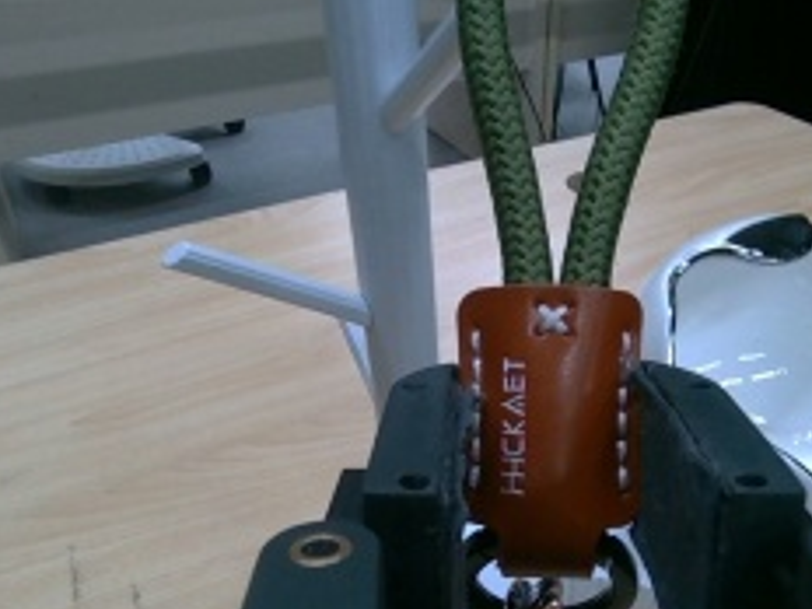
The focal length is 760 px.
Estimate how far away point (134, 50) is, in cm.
140.6
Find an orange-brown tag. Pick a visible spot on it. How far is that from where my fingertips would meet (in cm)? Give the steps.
Where the fingertips would meet: pixel (537, 435), depth ≈ 11.4 cm
Orange-brown tag: pixel (547, 337), depth ≈ 10.1 cm
Forward = object depth − fingertip depth = 10.1 − 11.4 = -1.3 cm
Right of the fingertips ≈ 0.0 cm
Down from the fingertips ≈ -1.4 cm
Total distance = √(forward² + right² + down²) = √((-1.3)² + 0.0² + (-1.4)²) = 1.9 cm
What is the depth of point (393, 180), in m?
0.180
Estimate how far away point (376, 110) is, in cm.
17.2
